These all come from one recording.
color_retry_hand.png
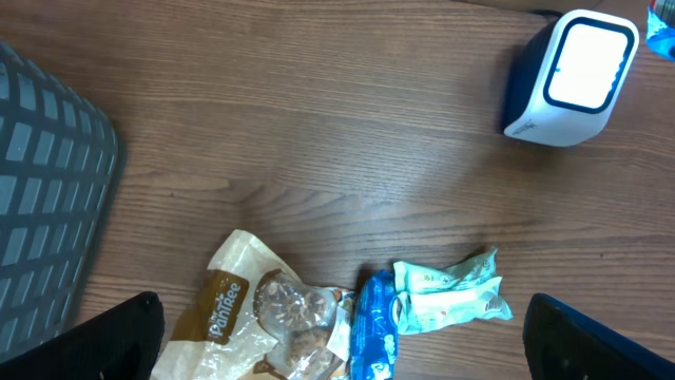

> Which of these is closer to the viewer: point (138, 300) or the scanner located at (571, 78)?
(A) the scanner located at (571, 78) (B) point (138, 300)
B
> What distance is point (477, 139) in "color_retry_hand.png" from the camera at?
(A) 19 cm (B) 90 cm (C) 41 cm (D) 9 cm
C
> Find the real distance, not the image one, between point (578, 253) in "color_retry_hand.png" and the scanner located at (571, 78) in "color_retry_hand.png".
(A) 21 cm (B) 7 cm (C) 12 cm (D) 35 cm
A
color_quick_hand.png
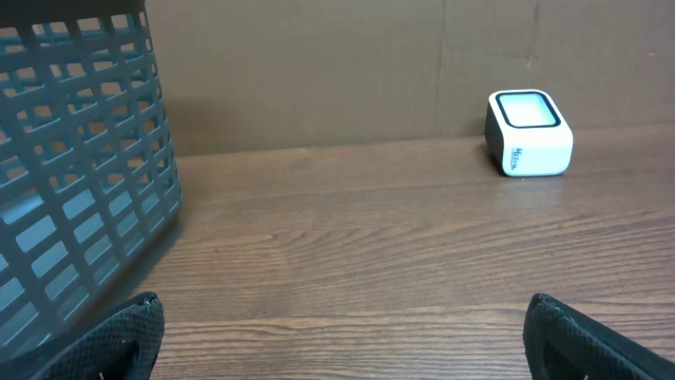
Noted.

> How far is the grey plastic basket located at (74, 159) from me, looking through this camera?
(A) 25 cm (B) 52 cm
A
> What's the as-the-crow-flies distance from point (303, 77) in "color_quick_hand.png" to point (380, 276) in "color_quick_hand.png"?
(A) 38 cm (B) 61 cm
A
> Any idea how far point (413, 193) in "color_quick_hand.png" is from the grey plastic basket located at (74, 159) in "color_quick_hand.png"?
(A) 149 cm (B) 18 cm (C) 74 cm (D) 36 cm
D
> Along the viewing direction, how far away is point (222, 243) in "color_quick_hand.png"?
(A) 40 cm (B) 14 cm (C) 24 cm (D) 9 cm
A
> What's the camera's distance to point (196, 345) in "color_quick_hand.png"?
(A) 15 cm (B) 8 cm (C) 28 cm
C
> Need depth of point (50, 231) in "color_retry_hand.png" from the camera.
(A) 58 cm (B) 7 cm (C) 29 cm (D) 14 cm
C
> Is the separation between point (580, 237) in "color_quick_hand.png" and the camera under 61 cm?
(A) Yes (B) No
A
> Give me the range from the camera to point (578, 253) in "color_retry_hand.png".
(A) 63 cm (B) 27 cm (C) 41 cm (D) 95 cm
C
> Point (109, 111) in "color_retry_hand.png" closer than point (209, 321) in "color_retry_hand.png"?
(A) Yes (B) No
B
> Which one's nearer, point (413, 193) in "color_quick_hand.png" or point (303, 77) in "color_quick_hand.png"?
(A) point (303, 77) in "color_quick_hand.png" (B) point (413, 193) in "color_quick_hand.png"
B
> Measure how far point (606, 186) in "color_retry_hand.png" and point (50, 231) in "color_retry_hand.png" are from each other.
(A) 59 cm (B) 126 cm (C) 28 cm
A
